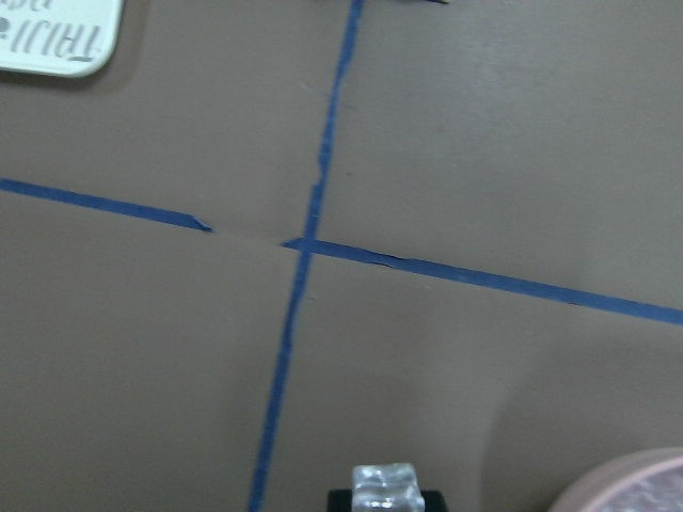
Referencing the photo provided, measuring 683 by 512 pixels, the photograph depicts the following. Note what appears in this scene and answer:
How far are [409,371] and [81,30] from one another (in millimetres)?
374

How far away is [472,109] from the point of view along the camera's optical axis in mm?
361

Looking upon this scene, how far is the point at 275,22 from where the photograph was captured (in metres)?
0.38

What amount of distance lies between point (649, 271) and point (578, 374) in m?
0.09

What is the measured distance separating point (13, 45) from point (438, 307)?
40.4 centimetres

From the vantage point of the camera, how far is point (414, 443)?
344 mm

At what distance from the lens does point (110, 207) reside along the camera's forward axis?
1.267 feet

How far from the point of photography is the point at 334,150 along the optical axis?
14.56 inches

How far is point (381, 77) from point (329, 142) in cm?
6.3

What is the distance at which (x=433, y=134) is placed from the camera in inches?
14.27

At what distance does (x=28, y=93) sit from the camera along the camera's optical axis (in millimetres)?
404

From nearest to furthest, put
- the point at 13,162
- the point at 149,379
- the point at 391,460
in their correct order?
the point at 391,460 → the point at 149,379 → the point at 13,162

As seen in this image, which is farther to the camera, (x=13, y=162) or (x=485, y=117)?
(x=13, y=162)

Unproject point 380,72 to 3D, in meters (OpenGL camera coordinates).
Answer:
(0.028, 0.137, -0.371)

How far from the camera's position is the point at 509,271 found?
34.8cm

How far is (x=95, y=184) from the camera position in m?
0.39

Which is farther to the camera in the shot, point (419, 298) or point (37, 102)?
point (37, 102)

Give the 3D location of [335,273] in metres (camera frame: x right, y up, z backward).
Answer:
(-0.005, -0.014, -0.362)

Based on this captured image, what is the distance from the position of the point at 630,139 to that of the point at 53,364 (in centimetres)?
45.8

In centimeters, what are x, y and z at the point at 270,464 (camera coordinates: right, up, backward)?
(-5.2, -15.1, -35.4)

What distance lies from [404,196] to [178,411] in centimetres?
23.0

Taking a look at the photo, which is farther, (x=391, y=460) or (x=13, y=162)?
(x=13, y=162)

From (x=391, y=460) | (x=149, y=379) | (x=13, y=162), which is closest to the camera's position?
(x=391, y=460)
